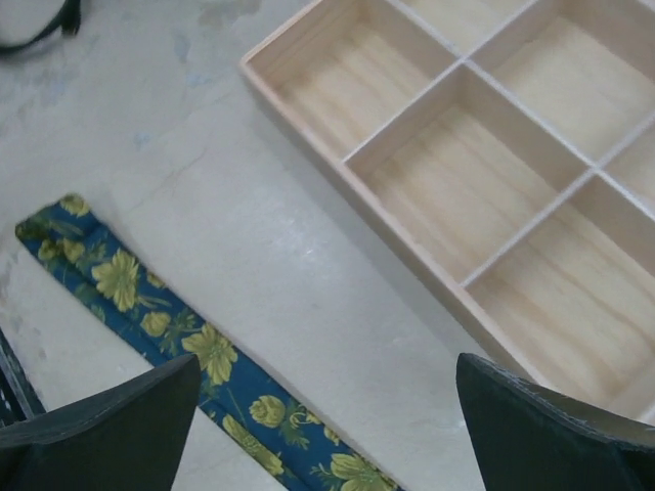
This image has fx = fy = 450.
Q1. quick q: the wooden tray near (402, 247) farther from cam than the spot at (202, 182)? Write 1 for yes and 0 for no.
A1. 0

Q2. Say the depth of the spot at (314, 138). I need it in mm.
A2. 296

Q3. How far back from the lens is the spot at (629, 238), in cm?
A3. 27.7

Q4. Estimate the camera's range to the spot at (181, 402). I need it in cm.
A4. 12.5

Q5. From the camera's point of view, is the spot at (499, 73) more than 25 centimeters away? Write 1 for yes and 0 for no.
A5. 1

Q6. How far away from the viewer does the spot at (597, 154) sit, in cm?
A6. 30.7

